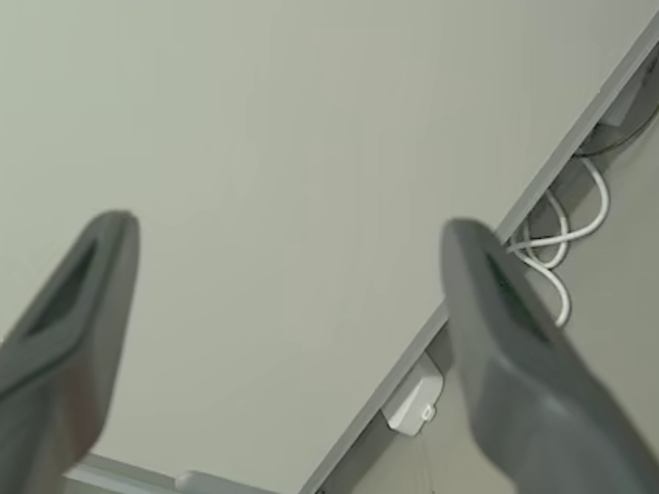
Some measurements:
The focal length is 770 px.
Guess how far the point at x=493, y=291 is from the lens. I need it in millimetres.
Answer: 88 millimetres, roughly.
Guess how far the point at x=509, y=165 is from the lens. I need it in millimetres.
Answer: 817 millimetres, roughly.
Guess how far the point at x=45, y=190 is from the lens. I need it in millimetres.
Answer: 772 millimetres, roughly.
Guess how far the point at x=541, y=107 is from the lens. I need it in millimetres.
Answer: 783 millimetres, roughly.
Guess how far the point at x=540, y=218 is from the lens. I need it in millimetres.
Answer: 933 millimetres, roughly.
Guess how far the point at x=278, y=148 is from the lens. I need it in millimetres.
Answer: 775 millimetres, roughly.
